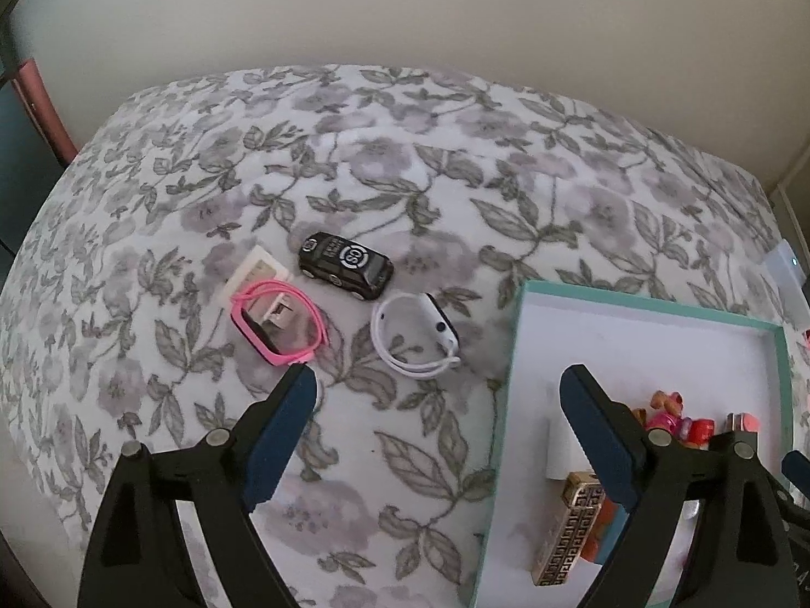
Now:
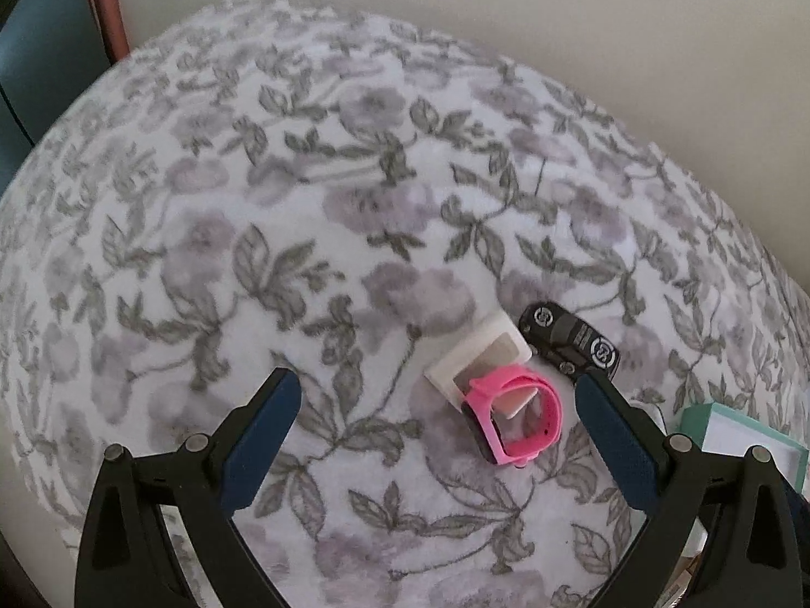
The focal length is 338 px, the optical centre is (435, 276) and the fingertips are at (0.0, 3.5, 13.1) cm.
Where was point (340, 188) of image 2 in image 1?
[190, 207]
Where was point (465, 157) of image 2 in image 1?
[274, 155]
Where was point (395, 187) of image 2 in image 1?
[220, 194]
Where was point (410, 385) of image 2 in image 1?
[226, 319]
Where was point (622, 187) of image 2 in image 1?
[424, 125]
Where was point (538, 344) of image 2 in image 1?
[309, 266]
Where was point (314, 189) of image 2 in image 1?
[176, 214]
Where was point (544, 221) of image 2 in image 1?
[329, 178]
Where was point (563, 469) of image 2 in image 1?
[351, 373]
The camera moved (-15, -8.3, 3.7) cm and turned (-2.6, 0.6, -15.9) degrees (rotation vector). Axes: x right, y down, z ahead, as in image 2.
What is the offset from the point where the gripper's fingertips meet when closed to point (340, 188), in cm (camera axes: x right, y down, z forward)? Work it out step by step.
Same point in image 1: (190, 207)
Lens distortion: too large to triangulate
Estimated depth: about 21.6 cm
Right of the camera: about -6.4 cm
Down from the camera: about -6.0 cm
From the fingertips = (right, down, depth) - fingertips = (-6.4, -6.0, 21.6) - (0.0, 3.5, 13.1) = (-6.4, -9.5, 8.5) cm
If I closed now, would that point be between the fingertips? no
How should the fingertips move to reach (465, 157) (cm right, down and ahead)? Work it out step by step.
Same point in image 1: (274, 155)
Lens distortion: too large to triangulate
Estimated depth: about 25.9 cm
Right of the camera: about 2.3 cm
Down from the camera: about -9.6 cm
From the fingertips = (right, down, depth) - fingertips = (2.3, -9.6, 25.9) - (0.0, 3.5, 13.1) = (2.3, -13.1, 12.8) cm
If I closed now, would that point be between the fingertips? no
